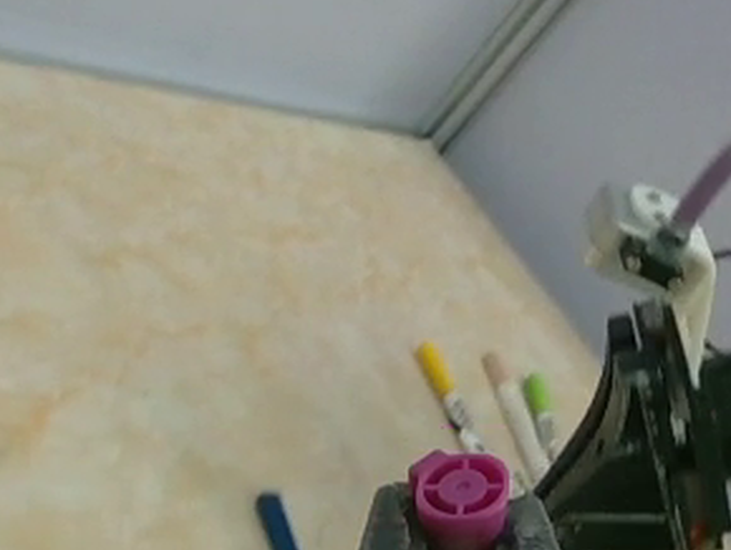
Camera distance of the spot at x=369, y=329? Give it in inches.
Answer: The camera is 25.4 inches from the spot at x=369, y=329.
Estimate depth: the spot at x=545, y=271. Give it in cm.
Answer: About 92.7 centimeters from the camera.
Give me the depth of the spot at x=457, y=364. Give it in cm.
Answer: I'd estimate 68.0 centimeters.
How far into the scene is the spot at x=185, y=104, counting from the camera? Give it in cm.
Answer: Roughly 70.8 centimeters.
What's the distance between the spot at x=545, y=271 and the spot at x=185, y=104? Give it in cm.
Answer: I'd say 38.2 centimeters.
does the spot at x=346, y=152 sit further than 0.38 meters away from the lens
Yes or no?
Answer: Yes
